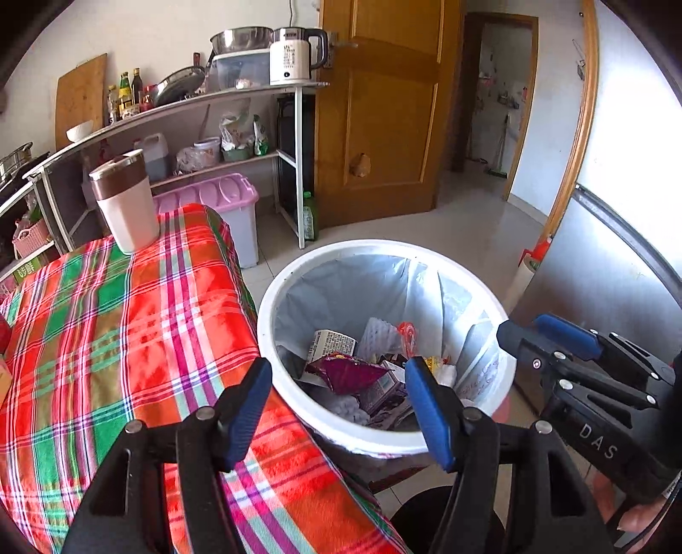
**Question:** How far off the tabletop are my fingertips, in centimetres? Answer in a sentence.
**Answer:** The tips are 5.8cm up.

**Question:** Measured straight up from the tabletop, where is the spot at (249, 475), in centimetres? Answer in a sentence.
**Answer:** It's 0.0cm up.

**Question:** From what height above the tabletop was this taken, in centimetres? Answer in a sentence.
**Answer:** The camera is at 17.3cm.

